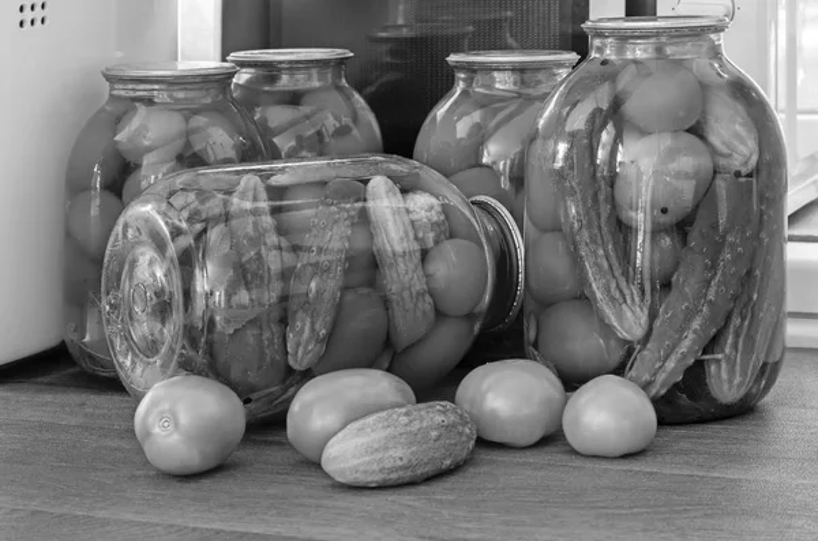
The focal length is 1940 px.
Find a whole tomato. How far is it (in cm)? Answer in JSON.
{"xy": [340, 405], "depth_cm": 99.3}
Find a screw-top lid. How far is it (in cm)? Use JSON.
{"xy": [656, 25], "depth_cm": 103.6}
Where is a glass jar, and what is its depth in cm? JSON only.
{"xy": [303, 274], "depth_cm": 104.5}
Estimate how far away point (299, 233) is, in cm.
105.5
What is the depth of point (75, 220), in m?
1.180
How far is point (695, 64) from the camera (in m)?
1.049
